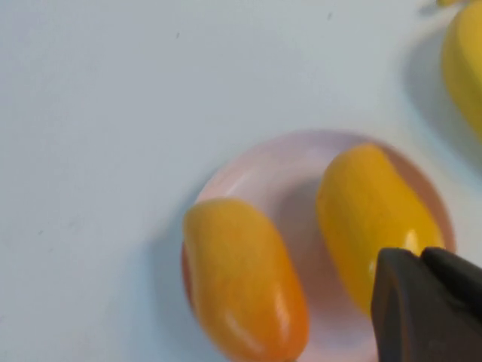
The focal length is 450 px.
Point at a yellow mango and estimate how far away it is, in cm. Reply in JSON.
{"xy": [373, 211], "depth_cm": 26.7}
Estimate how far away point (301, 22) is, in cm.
44.4
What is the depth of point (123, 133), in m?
0.43
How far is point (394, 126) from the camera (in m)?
0.36
